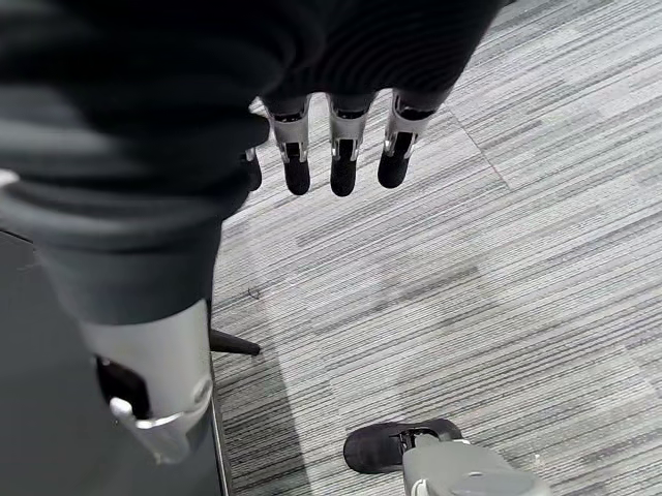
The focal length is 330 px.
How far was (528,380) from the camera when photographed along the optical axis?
0.496 m

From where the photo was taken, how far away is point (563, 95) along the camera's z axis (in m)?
0.628

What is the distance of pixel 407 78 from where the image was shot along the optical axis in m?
0.088

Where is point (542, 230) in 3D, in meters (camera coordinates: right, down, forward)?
(0.388, -0.057, 0.560)

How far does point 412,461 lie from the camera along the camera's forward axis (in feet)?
1.103

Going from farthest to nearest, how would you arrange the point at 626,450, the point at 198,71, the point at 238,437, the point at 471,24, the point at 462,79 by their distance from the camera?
the point at 462,79 → the point at 238,437 → the point at 626,450 → the point at 471,24 → the point at 198,71

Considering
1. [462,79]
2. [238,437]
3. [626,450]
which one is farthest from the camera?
[462,79]

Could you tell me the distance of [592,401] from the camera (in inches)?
18.45

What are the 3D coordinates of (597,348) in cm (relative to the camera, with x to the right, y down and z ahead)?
(42.1, 12.6, 48.7)

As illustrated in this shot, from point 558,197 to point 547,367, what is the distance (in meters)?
0.290

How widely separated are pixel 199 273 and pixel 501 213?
2.086ft

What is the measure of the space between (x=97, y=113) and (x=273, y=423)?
2.001ft

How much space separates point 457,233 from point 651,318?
0.299 meters

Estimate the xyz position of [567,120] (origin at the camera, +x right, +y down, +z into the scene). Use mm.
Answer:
(471, -269, 610)

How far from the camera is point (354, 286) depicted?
24.16 inches

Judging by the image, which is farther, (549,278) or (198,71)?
(549,278)

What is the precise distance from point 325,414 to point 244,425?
0.150 m

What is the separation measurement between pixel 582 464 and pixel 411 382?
9.59 inches

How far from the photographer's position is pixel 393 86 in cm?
9.2

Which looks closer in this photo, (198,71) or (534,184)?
(198,71)

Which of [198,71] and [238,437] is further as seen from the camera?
[238,437]

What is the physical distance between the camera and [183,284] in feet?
0.222

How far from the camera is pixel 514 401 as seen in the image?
1.614 feet
